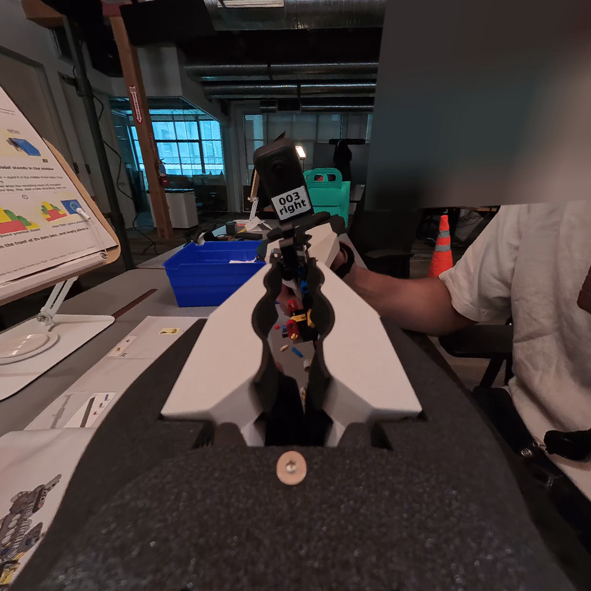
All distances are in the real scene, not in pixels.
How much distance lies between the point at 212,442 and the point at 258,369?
0.022m

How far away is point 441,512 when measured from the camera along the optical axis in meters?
0.044

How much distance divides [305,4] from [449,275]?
12.111 ft

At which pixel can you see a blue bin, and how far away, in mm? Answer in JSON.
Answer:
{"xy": [214, 275], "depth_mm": 519}

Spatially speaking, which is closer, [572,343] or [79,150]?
[572,343]

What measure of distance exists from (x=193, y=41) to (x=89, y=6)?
5.608 metres

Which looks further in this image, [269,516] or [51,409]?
[51,409]

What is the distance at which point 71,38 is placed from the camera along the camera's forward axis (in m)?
0.560

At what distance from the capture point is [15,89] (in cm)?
321.2

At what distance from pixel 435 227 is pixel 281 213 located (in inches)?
202.12

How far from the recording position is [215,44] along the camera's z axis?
4.371 meters

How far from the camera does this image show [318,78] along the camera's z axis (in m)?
4.825

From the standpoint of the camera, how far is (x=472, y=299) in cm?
39.7

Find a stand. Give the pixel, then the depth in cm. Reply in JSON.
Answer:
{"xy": [48, 208], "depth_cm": 38.9}

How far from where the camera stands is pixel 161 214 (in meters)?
4.183

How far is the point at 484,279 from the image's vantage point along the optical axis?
37.4 centimetres

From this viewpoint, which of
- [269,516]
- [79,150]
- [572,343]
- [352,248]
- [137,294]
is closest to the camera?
[269,516]

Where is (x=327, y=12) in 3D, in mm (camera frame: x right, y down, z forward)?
(349, -3044, 2667)

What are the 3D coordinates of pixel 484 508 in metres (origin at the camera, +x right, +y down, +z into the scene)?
(0.036, 0.041, 0.048)
